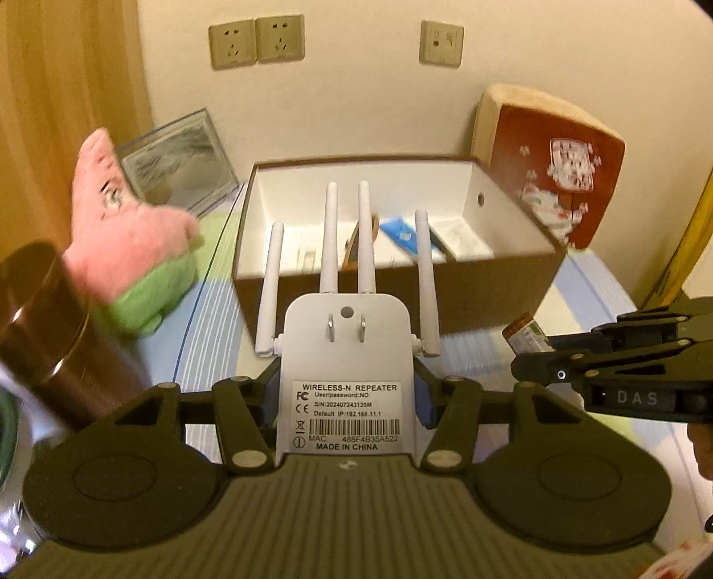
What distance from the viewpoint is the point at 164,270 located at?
33.4 centimetres

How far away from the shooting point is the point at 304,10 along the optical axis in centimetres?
42.8

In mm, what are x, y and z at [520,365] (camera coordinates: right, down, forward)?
(105, 50, 177)

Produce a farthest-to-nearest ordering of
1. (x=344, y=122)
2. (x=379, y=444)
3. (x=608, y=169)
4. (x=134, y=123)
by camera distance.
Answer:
(x=344, y=122)
(x=134, y=123)
(x=608, y=169)
(x=379, y=444)

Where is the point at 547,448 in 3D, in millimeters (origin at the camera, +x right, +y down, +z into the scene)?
(43, 36, 56)

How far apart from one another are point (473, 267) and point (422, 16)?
1.633ft

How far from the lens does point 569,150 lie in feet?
1.279

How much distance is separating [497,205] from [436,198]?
0.115 m

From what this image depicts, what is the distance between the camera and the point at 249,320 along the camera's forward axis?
30.2 cm

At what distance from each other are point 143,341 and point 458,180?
0.515 metres

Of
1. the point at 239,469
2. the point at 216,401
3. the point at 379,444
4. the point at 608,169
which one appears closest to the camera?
the point at 239,469

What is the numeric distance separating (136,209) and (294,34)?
15.85 inches

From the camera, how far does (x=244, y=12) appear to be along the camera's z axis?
41.2 cm

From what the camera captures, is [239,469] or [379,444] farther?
[379,444]

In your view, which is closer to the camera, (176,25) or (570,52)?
(176,25)

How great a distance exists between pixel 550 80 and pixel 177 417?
0.827m

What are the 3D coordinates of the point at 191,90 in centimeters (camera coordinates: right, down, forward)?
(-29.0, -36.1, 49.4)

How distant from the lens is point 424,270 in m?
0.168

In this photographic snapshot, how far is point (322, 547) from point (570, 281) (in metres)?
0.537

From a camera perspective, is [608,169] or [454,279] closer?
[454,279]

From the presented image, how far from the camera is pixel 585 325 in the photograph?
0.374 metres

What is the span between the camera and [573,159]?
0.397m

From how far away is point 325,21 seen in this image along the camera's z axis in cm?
44.7
